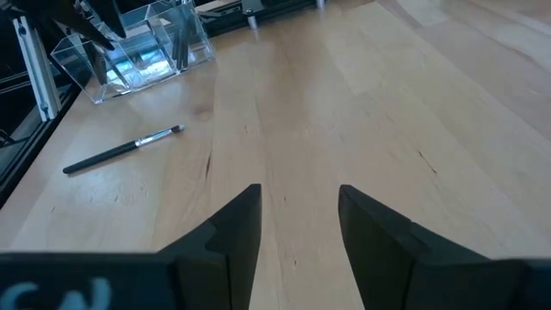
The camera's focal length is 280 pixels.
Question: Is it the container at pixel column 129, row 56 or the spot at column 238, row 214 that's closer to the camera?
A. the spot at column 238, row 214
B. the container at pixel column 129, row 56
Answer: A

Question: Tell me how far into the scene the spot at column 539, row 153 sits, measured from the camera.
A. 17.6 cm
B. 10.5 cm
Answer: A

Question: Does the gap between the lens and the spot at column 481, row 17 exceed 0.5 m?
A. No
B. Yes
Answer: A

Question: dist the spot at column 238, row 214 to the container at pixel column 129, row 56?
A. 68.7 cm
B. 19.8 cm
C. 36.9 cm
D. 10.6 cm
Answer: C

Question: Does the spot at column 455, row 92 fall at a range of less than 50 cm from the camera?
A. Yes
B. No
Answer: A

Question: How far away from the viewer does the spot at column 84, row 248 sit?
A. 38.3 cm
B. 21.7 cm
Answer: B

